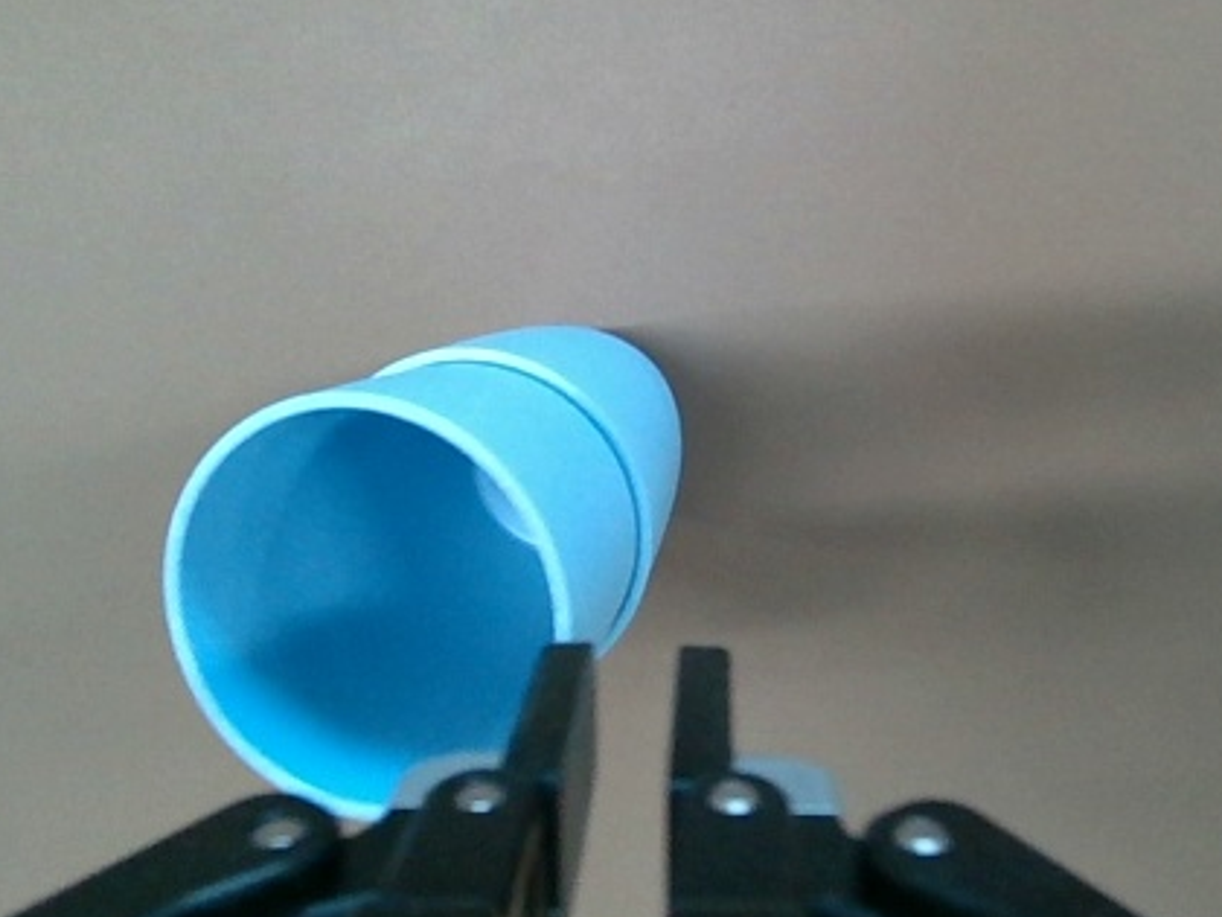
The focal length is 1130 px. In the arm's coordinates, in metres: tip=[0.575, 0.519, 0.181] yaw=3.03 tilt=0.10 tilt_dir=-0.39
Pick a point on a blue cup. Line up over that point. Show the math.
Blue cup: pixel (394, 534)
Going straight down, the gripper lands at: (730, 448)
Gap right in the picture ≈ -0.073 m
Gap up in the picture ≈ -0.002 m
Picture right, in the arm's axes = (cos(yaw), sin(yaw)) = (cos(3.03), sin(3.03)) = (-0.994, 0.111)
Picture up, in the arm's axes = (-sin(yaw), cos(yaw)) = (-0.111, -0.994)
Move = gap right × picture right + gap up × picture up = -0.073 × (-0.994, 0.111) + (-0.002) × (-0.111, -0.994) = (0.073, -0.006) m
Target = tip + move = (0.575, 0.519) + (0.073, -0.006) = (0.648, 0.513) m
Length of the move = √(0.073² + (-0.006)²) = 0.073 m
Already lined up (within 0.02 m)? 0.073 ≥ 0.02, so no
